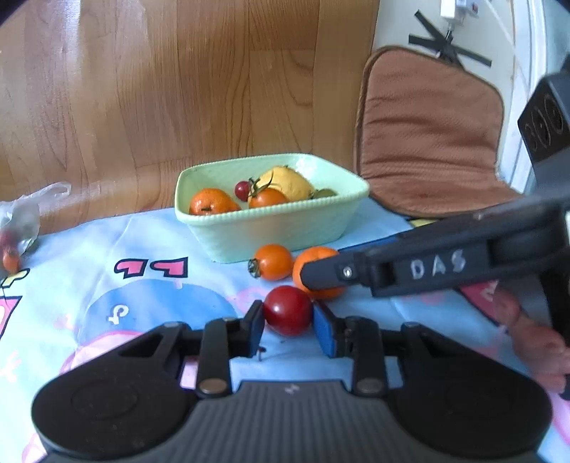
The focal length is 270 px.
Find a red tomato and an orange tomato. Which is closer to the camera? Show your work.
Red tomato: at (288, 310), depth ≈ 13.8 cm
Orange tomato: at (273, 262), depth ≈ 19.3 cm
Compare the depths: 13.8 < 19.3
Closer to the camera: red tomato
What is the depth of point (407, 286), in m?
0.104
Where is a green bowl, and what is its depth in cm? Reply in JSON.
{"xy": [278, 228], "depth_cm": 20.7}
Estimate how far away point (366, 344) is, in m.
0.082
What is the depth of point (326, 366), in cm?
14.1
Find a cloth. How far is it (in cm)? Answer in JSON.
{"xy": [150, 285], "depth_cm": 19.5}
